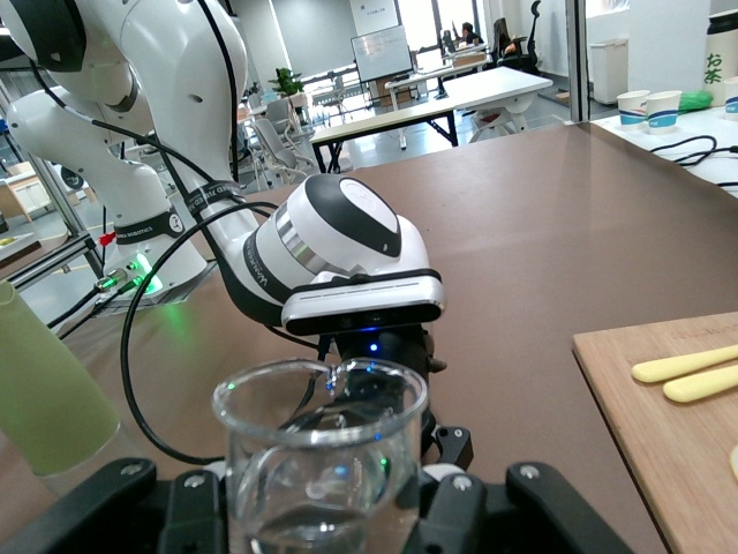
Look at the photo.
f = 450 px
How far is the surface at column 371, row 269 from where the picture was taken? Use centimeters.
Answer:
The camera is 40.3 centimeters from the surface at column 371, row 269.
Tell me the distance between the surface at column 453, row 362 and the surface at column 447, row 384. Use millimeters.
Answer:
It comes to 36 millimeters.
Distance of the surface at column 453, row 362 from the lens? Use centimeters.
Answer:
Looks like 48.9 centimeters.
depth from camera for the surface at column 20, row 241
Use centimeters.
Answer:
Approximately 159.1 centimeters.
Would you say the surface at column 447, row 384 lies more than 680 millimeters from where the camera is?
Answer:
no
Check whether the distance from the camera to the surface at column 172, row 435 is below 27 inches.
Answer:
yes
